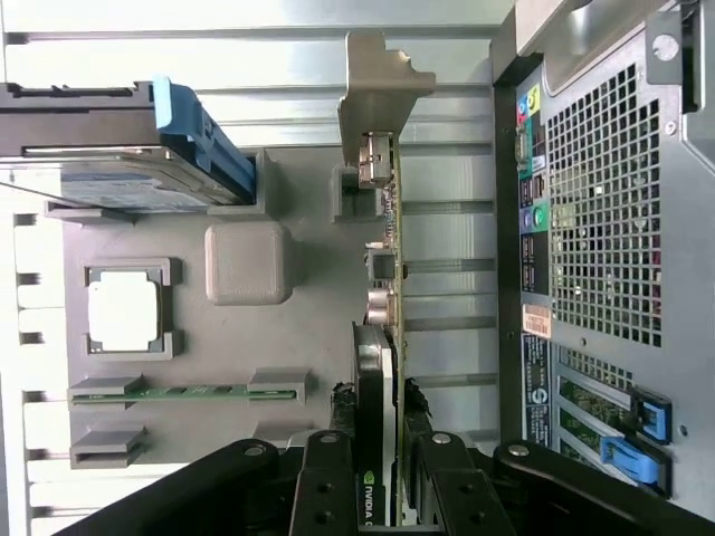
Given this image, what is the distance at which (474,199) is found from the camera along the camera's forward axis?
1.004 feet

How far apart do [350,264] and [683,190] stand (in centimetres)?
19.2

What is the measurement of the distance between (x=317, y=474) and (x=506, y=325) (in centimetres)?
23.2

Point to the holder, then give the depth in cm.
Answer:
(282, 379), 28.6 cm

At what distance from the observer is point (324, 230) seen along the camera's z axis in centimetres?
30.0

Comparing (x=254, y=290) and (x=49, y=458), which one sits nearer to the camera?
(x=254, y=290)

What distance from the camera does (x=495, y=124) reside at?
0.289 m

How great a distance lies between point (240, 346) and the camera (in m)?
0.298

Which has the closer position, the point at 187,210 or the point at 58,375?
the point at 187,210

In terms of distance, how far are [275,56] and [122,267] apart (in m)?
0.176

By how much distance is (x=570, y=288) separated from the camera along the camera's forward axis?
0.229 meters

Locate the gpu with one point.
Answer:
(388, 279)

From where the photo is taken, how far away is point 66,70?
0.301 metres

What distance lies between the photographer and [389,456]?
134 mm

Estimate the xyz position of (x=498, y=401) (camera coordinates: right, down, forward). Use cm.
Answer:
(9.7, 8.7, 29.7)

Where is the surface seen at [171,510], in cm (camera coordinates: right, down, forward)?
(-3.4, 4.3, 7.9)

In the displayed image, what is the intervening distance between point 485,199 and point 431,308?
0.085 m

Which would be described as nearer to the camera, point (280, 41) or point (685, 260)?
point (685, 260)

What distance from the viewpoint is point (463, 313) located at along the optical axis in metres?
0.308
